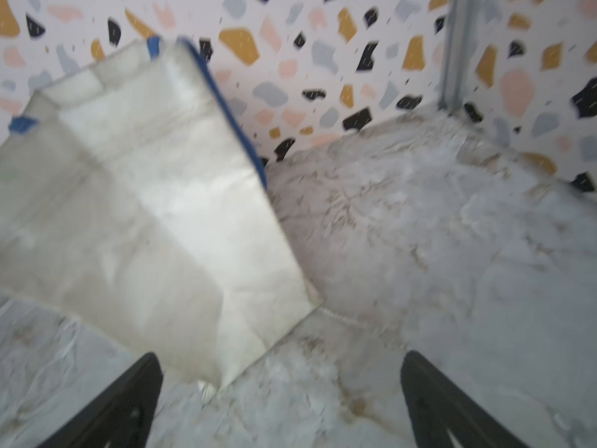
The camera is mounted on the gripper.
Ranking the surface at (86, 268) and the surface at (30, 75) by depth, the farther comes out as the surface at (30, 75).
The camera is separated from the surface at (490, 204) by 0.30 m.
The distance from the camera to the surface at (340, 304) is 0.27 m.
